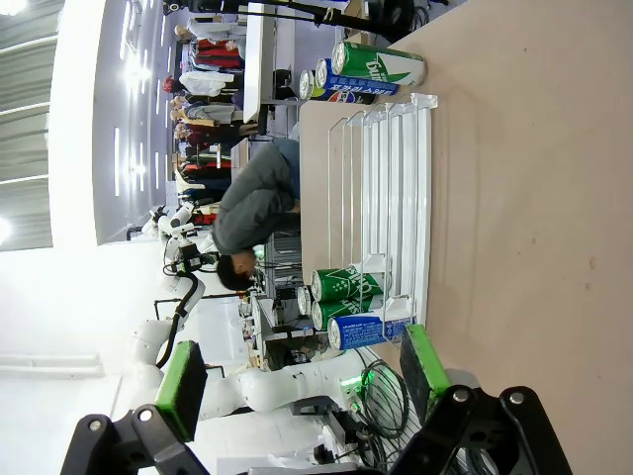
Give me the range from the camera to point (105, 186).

364.5 cm

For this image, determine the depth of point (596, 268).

26.0 cm

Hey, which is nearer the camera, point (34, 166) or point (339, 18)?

point (339, 18)

